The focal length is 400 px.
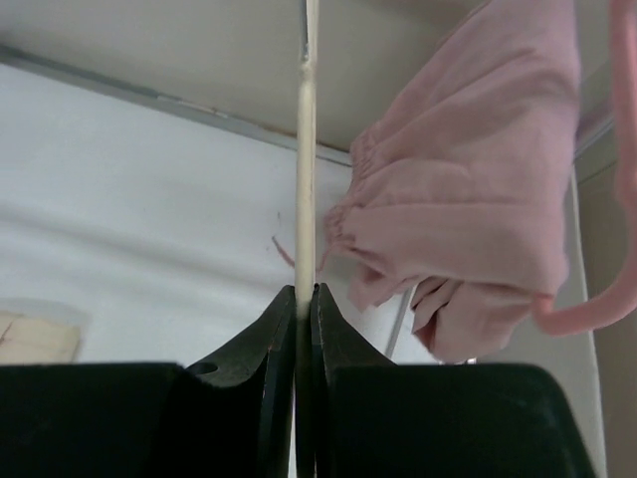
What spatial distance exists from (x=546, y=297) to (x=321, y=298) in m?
0.137

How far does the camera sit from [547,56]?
241mm

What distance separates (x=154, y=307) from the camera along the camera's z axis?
1.595 feet

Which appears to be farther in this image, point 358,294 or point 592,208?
point 592,208

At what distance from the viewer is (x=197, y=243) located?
52.9 centimetres

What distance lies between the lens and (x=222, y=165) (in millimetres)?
583

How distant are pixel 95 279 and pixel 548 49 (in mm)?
514

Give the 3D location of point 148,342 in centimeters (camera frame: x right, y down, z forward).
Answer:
(-20.6, 12.0, 46.9)

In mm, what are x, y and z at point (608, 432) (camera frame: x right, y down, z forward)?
(297, 196, 400)

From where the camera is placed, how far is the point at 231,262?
1.735 feet

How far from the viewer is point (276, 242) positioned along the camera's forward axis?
1.814 ft

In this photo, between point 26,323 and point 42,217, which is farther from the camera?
point 42,217

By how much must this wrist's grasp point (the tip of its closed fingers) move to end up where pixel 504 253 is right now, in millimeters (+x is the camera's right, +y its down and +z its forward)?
(107, -13, 68)

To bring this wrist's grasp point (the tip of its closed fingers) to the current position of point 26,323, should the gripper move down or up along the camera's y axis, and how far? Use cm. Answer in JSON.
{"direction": "down", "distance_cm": 6.5}

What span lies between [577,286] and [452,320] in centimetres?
24.2

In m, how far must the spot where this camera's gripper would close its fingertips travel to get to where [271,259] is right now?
0.398

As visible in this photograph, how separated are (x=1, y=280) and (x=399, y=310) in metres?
0.500

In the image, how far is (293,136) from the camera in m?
0.642

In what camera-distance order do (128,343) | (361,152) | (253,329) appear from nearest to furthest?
(253,329), (361,152), (128,343)

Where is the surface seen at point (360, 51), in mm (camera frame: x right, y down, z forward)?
(51, -239, 490)

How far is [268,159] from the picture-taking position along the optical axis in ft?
1.981

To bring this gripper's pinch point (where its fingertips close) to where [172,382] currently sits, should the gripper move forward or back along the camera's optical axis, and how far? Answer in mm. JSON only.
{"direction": "back", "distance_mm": 117}

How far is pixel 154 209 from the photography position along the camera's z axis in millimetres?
535

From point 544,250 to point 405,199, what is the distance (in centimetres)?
10.9

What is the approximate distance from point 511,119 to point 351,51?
30.9 cm

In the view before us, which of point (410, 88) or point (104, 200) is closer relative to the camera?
point (410, 88)

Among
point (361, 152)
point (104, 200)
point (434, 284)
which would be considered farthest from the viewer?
point (104, 200)
